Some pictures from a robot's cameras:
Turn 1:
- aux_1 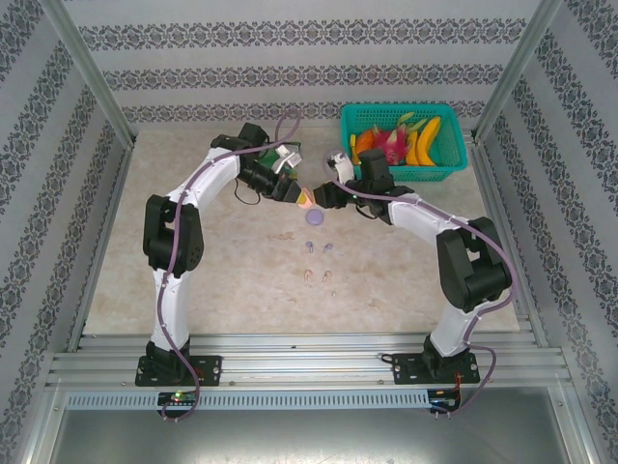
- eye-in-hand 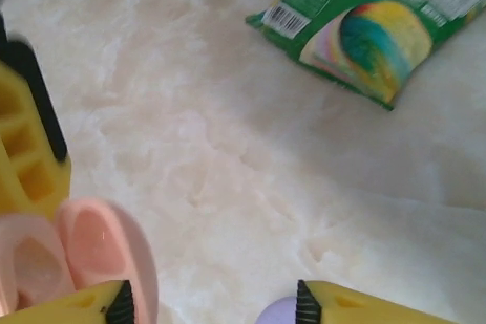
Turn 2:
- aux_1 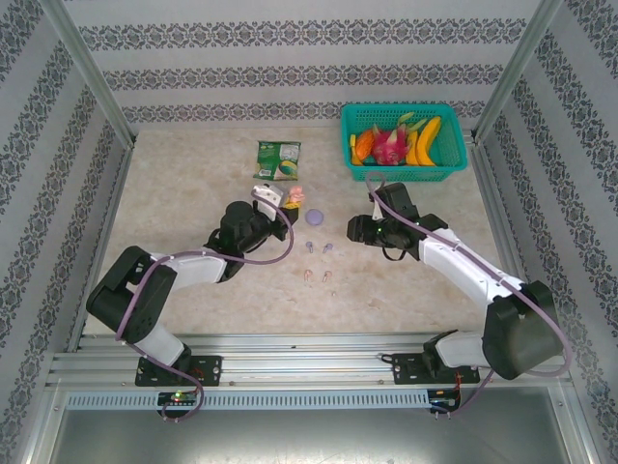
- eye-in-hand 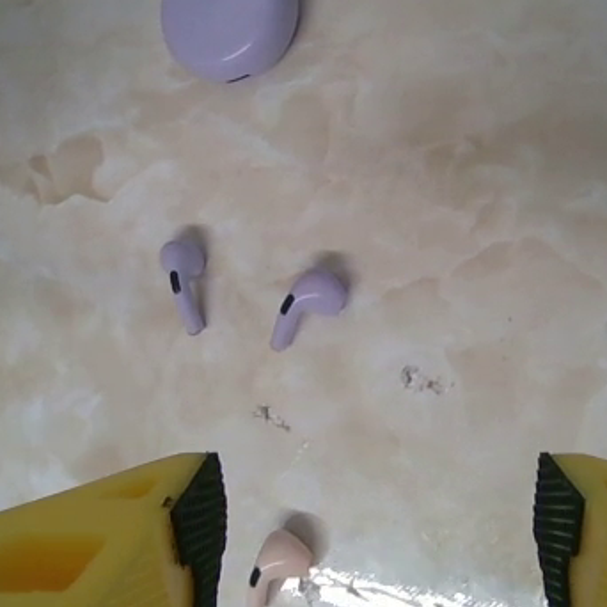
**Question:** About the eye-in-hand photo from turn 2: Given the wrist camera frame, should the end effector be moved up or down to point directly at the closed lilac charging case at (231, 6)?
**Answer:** Up

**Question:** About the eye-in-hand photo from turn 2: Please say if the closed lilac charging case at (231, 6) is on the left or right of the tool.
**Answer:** Left

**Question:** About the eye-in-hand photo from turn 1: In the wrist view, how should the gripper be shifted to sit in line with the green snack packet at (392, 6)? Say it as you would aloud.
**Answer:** Twelve centimetres right; four centimetres up

